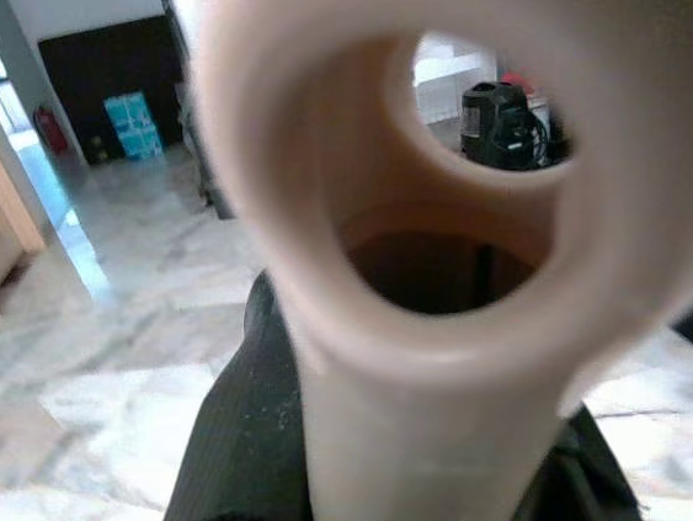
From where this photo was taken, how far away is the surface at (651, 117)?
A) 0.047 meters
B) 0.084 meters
A)

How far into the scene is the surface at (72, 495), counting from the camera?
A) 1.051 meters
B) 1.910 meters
A)

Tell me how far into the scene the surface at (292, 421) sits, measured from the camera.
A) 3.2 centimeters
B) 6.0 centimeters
B)

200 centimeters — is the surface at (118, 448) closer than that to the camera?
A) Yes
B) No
A)

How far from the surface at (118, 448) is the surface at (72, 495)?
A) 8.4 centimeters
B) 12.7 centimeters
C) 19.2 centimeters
B)

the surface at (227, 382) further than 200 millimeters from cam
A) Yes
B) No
B)

